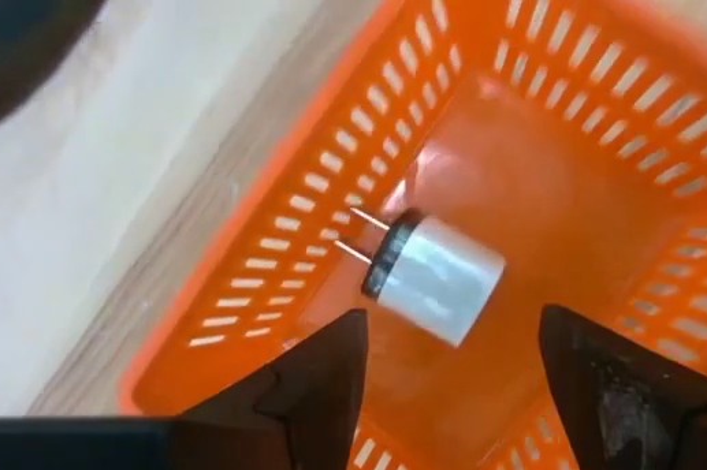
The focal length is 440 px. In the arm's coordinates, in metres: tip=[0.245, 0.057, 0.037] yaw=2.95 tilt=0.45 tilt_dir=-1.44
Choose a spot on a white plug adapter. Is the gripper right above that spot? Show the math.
White plug adapter: at (436, 273)
Going straight down, the gripper lands at: (463, 321)
Gap right in the picture ≈ -0.008 m
Gap up in the picture ≈ 0.013 m
Picture right, in the arm's axes = (cos(yaw), sin(yaw)) = (cos(2.95), sin(2.95)) = (-0.982, 0.190)
Picture up, in the arm's axes = (-sin(yaw), cos(yaw)) = (-0.190, -0.982)
Move = gap right × picture right + gap up × picture up = -0.008 × (-0.982, 0.190) + 0.013 × (-0.190, -0.982) = (0.005, -0.014) m
Target = tip + move = (0.245, 0.057) + (0.005, -0.014) = (0.250, 0.043) m
Length of the move = √(0.005² + (-0.014)²) = 0.015 m
Lined up (within 0.02 m)? 0.015 < 0.02, so yes
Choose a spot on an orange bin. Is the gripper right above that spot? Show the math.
Orange bin: at (601, 205)
Going straight down, the gripper lands at: (463, 321)
Gap right in the picture ≈ 0.045 m
Gap up in the picture ≈ 0.037 m
Picture right, in the arm's axes = (cos(yaw), sin(yaw)) = (cos(2.95), sin(2.95)) = (-0.982, 0.190)
Picture up, in the arm's axes = (-sin(yaw), cos(yaw)) = (-0.190, -0.982)
Move = gap right × picture right + gap up × picture up = 0.045 × (-0.982, 0.190) + 0.037 × (-0.190, -0.982) = (-0.051, -0.028) m
Target = tip + move = (0.245, 0.057) + (-0.051, -0.028) = (0.194, 0.029) m
Length of the move = √((-0.051)² + (-0.028)²) = 0.058 m
Lined up (within 0.02 m)? 0.058 ≥ 0.02, so no
